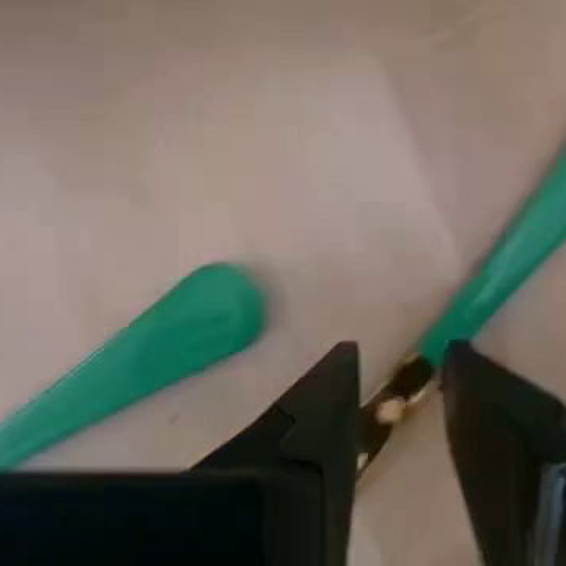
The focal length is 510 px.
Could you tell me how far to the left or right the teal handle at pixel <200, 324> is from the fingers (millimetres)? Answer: Around 49 millimetres left.
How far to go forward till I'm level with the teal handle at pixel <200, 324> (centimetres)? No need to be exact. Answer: 2 centimetres forward.
